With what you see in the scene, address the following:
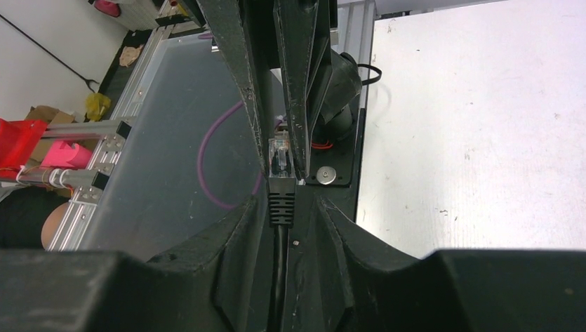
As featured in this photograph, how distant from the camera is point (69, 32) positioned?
2.052 meters

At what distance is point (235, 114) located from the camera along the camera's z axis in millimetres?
579

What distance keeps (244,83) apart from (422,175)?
33.9cm

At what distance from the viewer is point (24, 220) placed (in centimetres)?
74.4

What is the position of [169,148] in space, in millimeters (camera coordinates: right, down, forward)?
(-244, -35, 601)

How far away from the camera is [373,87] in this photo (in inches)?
19.75

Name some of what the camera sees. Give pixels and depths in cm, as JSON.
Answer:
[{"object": "black boot", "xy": [281, 201], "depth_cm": 13.6}]

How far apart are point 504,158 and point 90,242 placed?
2.259ft

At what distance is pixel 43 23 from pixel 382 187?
245.3 centimetres

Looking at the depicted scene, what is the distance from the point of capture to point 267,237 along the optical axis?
17.40 inches

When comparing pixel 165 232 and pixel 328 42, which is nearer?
pixel 328 42

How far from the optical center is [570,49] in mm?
418

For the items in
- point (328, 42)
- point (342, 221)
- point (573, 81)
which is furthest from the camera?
point (573, 81)

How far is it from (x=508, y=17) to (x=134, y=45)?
2.564m

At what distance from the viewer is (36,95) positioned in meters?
1.886

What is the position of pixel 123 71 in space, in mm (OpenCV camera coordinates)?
(-1315, -734, 2333)

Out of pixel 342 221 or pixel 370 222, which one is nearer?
pixel 342 221

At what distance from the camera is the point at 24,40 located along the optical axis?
182.0 cm
